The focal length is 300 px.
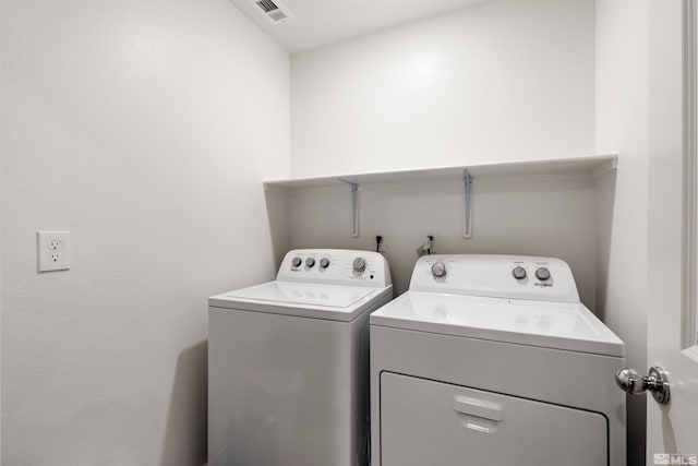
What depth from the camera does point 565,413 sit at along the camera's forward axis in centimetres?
82

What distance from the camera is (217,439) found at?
1.29m

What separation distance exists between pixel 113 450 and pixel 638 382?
1.57 m

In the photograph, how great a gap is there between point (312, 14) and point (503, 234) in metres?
1.59

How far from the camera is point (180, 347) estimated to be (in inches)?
52.8

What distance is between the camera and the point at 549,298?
125cm

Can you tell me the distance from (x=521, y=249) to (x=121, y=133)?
182cm

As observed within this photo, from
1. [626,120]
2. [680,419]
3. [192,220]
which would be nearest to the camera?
[680,419]

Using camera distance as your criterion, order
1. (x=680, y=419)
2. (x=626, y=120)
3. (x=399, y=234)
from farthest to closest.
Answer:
(x=399, y=234), (x=626, y=120), (x=680, y=419)

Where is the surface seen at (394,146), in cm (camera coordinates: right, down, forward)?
(27, -51, 180)

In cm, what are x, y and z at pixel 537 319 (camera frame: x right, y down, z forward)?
(64, 29, 103)

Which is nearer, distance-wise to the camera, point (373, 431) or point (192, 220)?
point (373, 431)

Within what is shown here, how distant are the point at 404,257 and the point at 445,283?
0.36 meters

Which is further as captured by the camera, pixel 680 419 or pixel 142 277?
pixel 142 277

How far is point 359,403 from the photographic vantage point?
1.12 metres

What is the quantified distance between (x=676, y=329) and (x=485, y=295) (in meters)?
0.85

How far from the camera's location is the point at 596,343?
81 cm

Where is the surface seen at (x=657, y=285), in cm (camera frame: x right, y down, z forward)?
(59, 10, 57)

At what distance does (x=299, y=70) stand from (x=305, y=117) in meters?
0.34

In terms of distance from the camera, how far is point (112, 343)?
1095mm

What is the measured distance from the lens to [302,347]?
3.70 feet

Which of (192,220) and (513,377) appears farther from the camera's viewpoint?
(192,220)

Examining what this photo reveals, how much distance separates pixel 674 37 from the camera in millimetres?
521
